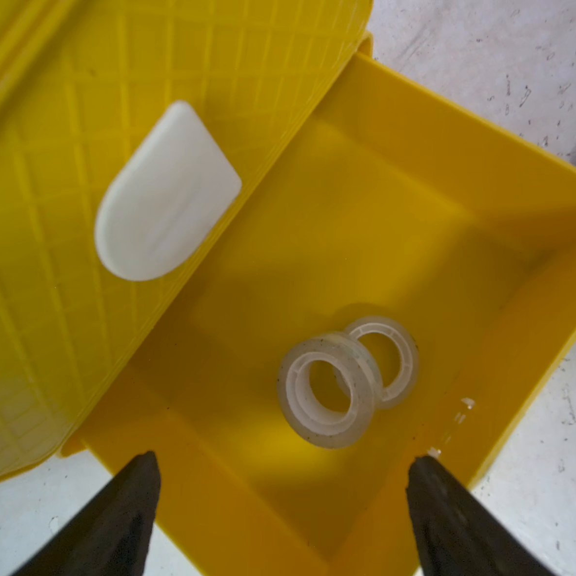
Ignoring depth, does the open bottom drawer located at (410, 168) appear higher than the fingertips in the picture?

Yes.

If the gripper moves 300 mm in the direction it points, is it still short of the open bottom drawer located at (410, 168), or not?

No.

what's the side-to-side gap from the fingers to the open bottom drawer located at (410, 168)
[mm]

64 mm to the right.

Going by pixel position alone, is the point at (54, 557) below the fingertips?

Yes.

